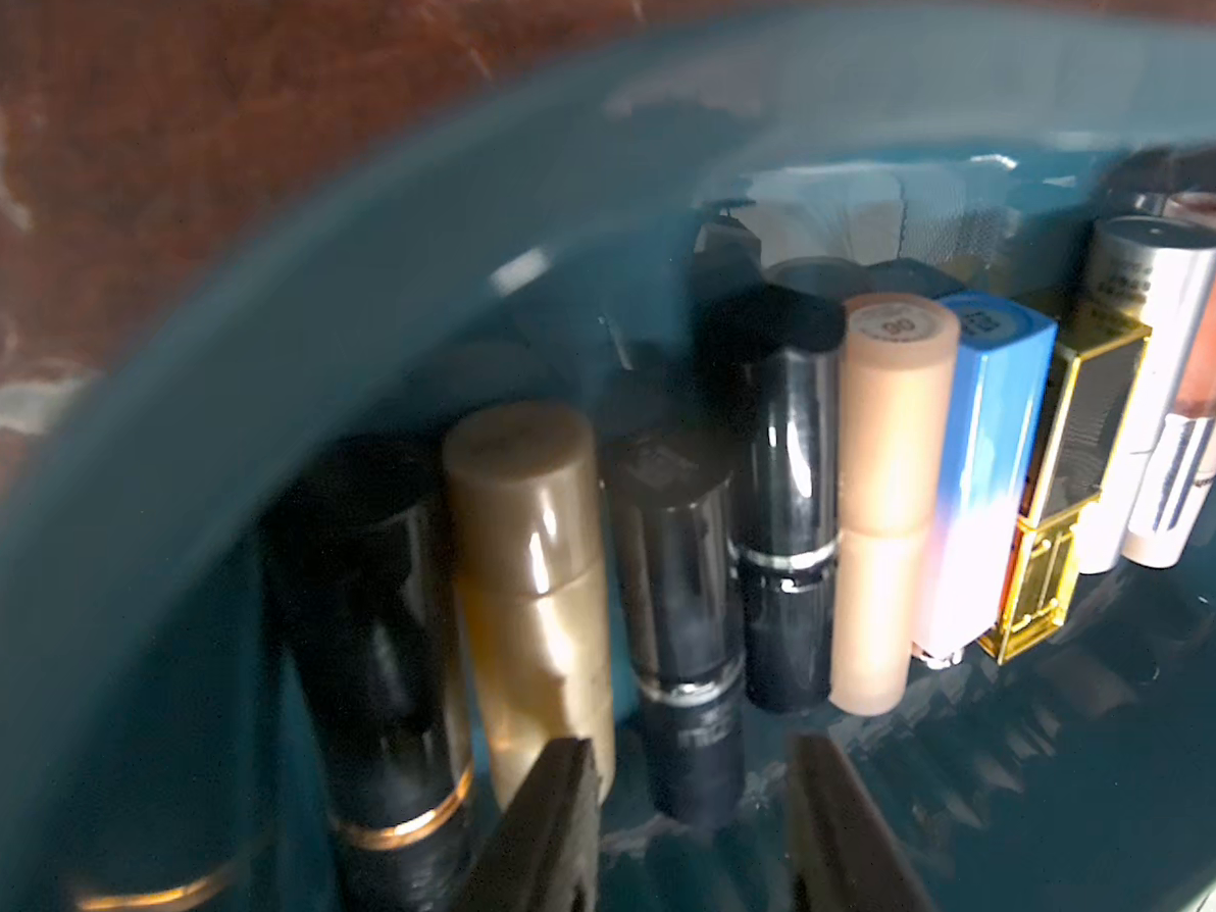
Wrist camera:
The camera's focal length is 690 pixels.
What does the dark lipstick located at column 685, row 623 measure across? Approximately 0.8 in.
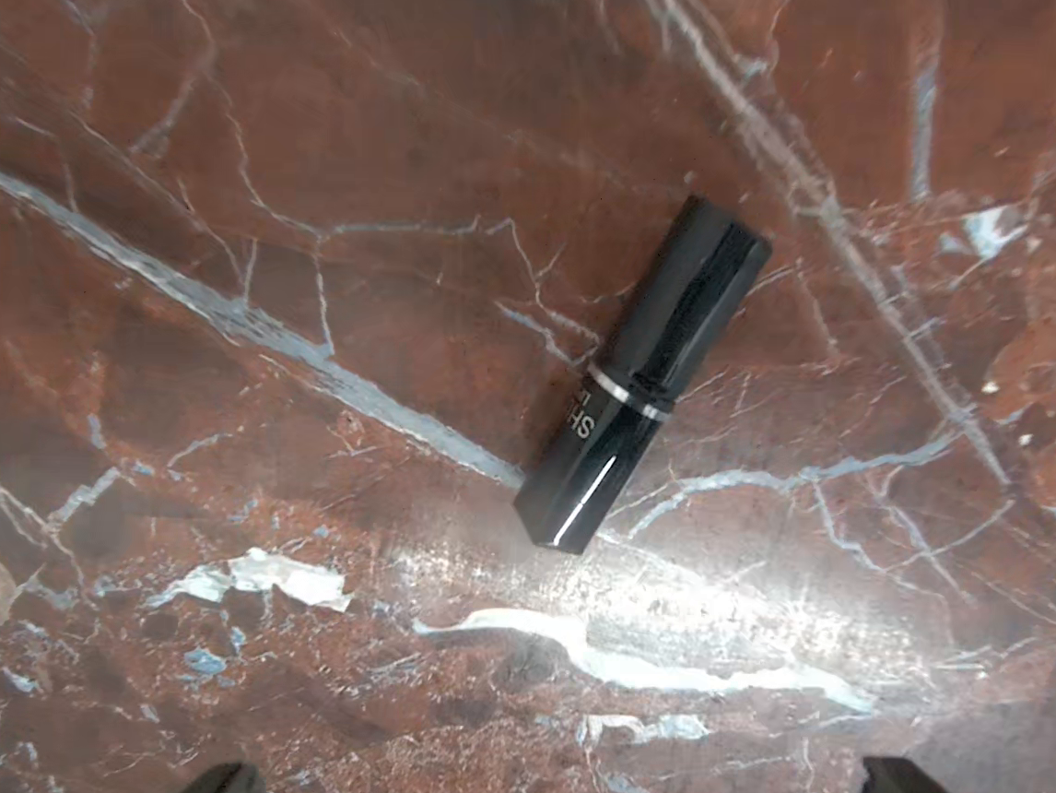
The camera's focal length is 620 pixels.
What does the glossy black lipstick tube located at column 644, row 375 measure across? Approximately 0.8 in.
